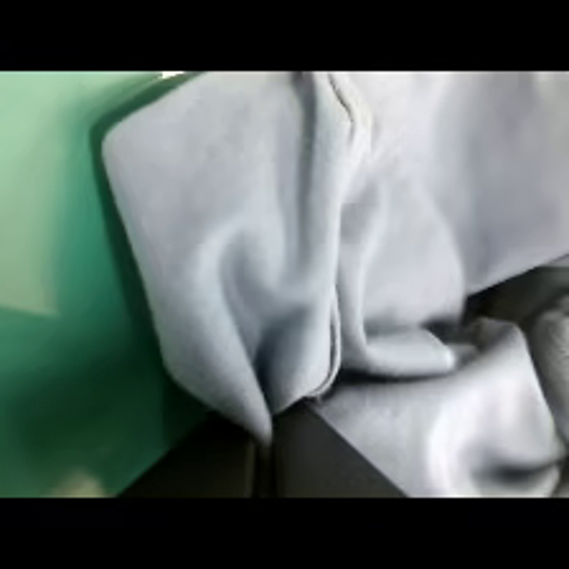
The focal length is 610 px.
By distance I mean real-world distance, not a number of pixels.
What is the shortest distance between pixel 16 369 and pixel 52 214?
0.028m

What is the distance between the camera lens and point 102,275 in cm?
11.7

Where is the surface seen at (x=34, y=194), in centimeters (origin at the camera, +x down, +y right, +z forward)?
(-1.7, -4.0, 10.5)

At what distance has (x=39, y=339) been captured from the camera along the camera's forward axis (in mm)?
111

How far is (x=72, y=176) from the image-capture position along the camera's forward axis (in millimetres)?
109

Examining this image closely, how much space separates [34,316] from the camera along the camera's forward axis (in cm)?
10.9

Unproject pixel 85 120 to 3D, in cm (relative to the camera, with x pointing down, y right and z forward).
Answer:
(-3.1, -3.2, 10.8)

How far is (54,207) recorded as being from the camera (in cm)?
10.8

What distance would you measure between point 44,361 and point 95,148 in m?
0.040

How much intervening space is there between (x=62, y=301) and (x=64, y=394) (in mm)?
19

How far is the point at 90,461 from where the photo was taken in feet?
0.406

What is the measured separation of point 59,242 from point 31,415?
0.107ft

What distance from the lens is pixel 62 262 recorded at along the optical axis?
11.1 centimetres

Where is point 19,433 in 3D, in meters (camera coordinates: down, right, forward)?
(0.025, -0.045, 0.112)

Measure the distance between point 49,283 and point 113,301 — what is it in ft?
0.046

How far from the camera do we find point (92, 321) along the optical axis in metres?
0.118

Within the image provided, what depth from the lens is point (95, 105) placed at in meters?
0.109
